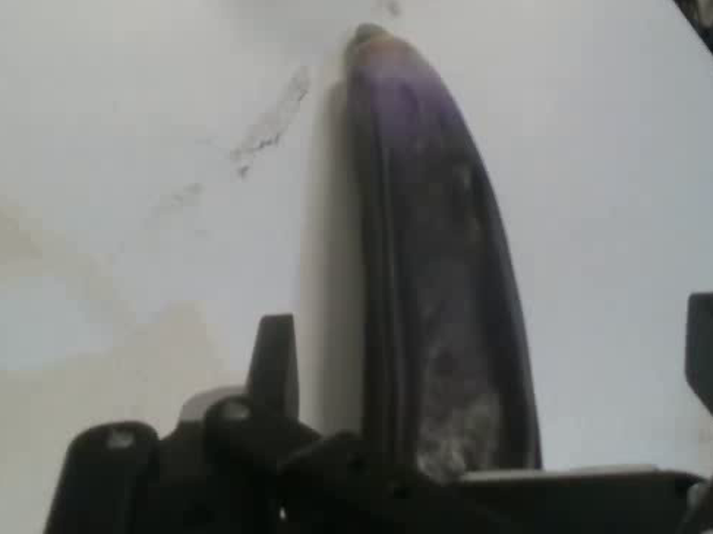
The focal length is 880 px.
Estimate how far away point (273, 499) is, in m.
0.117
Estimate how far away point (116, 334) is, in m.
0.223
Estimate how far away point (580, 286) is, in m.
0.269
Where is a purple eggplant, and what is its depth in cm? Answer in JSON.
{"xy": [448, 401], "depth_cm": 20.3}
